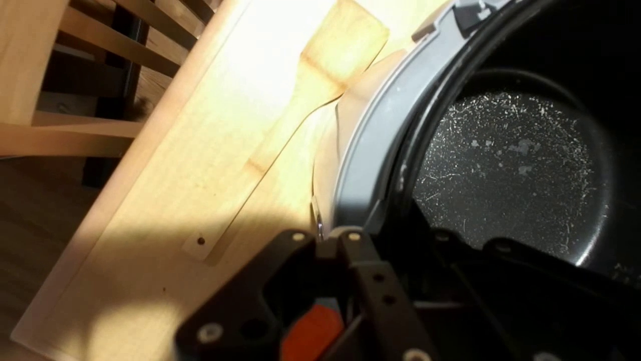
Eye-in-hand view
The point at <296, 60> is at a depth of 36.6 centimetres.
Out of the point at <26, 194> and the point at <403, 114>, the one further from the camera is the point at <26, 194>.
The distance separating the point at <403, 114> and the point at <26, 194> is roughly 133.2 centimetres.
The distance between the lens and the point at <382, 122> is 15.1 centimetres.
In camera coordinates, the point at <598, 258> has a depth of 23.1 centimetres.
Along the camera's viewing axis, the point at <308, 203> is 39.2 centimetres out.
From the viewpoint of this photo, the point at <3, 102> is 27.4 centimetres away.
